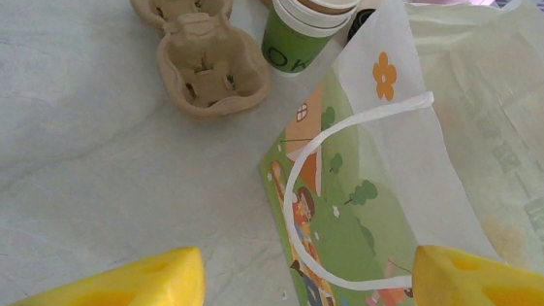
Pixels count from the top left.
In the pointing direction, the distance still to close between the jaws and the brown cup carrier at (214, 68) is 34.6 centimeters.
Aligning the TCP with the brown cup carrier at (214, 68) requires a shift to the left.
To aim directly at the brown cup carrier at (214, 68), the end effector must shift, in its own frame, down.
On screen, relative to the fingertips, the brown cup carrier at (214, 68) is higher.
